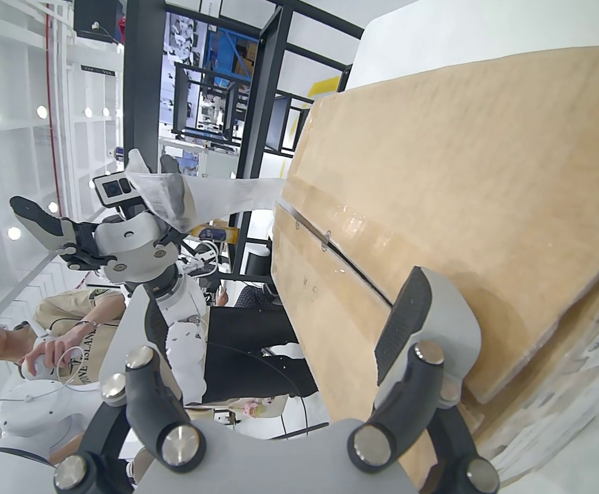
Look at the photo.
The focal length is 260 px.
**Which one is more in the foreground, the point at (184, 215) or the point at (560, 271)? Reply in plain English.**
In the depth comparison of the point at (184, 215) and the point at (560, 271), the closer one is the point at (560, 271).

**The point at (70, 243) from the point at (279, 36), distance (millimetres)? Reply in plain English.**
The distance of the point at (70, 243) from the point at (279, 36) is about 646 millimetres.

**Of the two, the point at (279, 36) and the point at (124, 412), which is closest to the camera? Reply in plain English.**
Comparing the point at (279, 36) and the point at (124, 412), the smaller distance from the camera belongs to the point at (124, 412).

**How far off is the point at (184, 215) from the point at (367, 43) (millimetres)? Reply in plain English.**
The distance from the point at (367, 43) to the point at (184, 215) is 544 millimetres.

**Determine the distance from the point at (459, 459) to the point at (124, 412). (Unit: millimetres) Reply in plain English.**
Measured in 3D, the distance from the point at (459, 459) to the point at (124, 412) is 93 millimetres.

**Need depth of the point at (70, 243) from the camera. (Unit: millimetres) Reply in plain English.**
The camera sees the point at (70, 243) at a depth of 204 millimetres.

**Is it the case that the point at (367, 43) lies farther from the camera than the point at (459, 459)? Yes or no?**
Yes.

